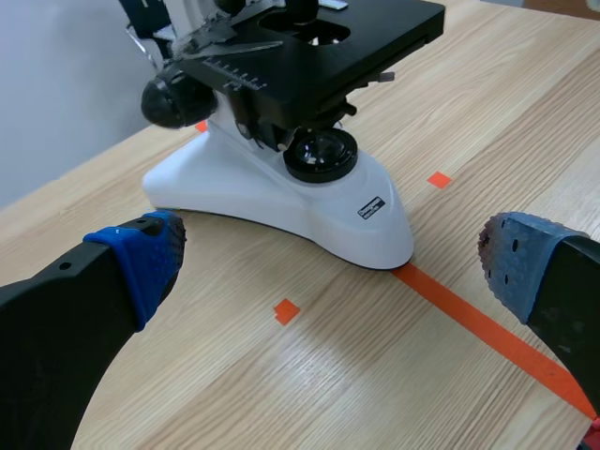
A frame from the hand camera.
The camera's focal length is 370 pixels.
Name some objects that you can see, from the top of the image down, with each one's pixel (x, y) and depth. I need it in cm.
1. white and black microscope: [272, 81]; 20.8 cm
2. orange tape: [439, 179]; 38.9 cm
3. orange tape: [285, 310]; 31.9 cm
4. orange tape: [546, 371]; 25.7 cm

